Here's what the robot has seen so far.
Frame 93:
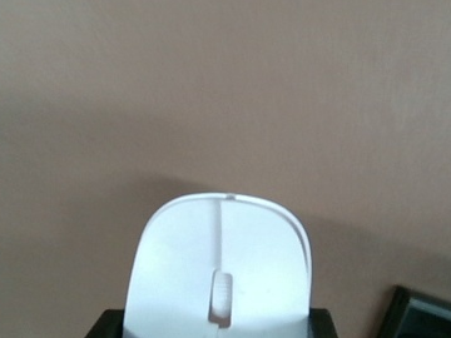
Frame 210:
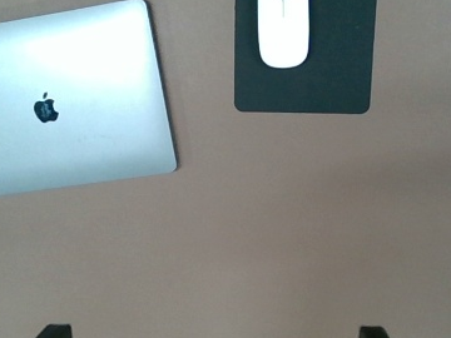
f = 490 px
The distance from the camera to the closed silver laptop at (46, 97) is 0.612 m.
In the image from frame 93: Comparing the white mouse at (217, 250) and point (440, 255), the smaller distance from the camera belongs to the white mouse at (217, 250).
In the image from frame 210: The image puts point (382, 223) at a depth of 0.616 m.
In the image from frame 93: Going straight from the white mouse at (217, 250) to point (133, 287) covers 0.028 m.
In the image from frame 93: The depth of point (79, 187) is 0.206 m.
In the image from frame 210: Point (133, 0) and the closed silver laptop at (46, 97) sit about 0.162 m from each other.
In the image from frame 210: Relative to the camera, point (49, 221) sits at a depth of 0.659 m.
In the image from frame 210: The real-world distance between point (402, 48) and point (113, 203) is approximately 0.411 m.
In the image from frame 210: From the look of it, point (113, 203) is 0.645 m from the camera.
